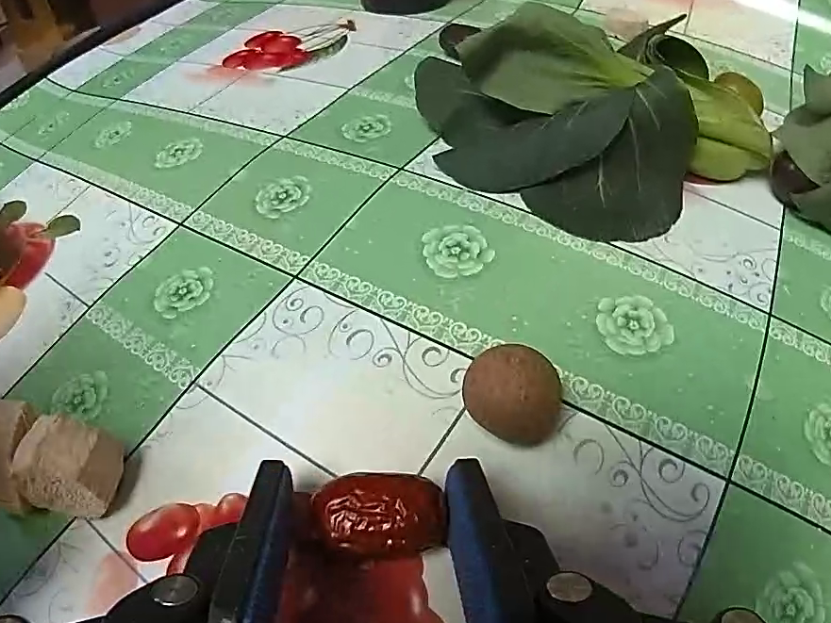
Is the round brown fruit at (512, 396) more than 1 cm in width?
yes
Given the location of the round brown fruit at (512, 396), what camera-frame translation (left/right, up/down, forward/back) would bring the dried date at (375, 516) to it?
3.0 cm right / 2.3 cm up / 0.9 cm forward
